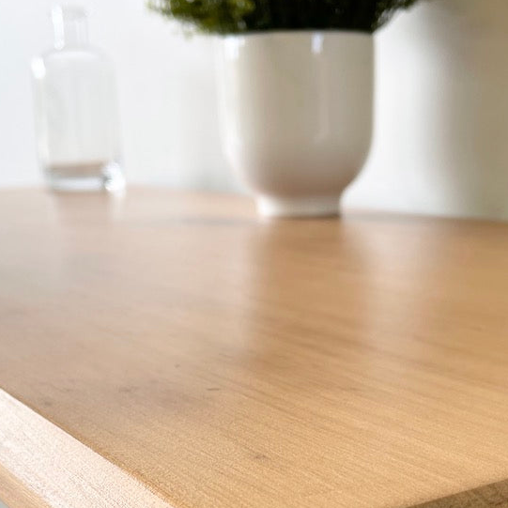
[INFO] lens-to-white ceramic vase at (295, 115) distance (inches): 37
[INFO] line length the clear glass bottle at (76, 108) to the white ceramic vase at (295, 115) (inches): 21
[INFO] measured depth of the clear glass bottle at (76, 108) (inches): 56
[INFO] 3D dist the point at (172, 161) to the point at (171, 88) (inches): 3
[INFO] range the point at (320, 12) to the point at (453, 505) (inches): 24
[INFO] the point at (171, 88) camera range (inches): 55
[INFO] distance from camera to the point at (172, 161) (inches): 56
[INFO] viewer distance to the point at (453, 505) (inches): 16
